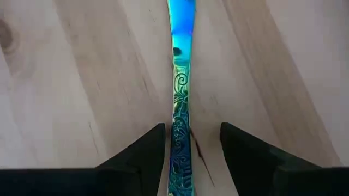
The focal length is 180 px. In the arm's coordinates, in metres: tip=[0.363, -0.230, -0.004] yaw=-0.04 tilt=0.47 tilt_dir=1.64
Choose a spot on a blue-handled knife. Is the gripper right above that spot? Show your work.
Blue-handled knife: at (181, 103)
Spot straight below the gripper: (192, 129)
Offset right in the picture: about -0.007 m
Offset up in the picture: about 0.015 m
Picture right, in the arm's axes = (cos(yaw), sin(yaw)) = (cos(-0.04), sin(-0.04)) = (0.999, -0.040)
Picture up, in the arm's axes = (-sin(yaw), cos(yaw)) = (0.040, 0.999)
Move = offset right * picture right + offset up * picture up = -0.007 * (0.999, -0.040) + 0.015 * (0.040, 0.999) = (-0.006, 0.015) m
Target = tip + move = (0.363, -0.230) + (-0.006, 0.015) = (0.357, -0.215) m
Distance to move = sqrt((-0.006)^2 + 0.015^2) = 0.016 m
Lined up (within 0.02 m)? 0.016 < 0.02, so yes
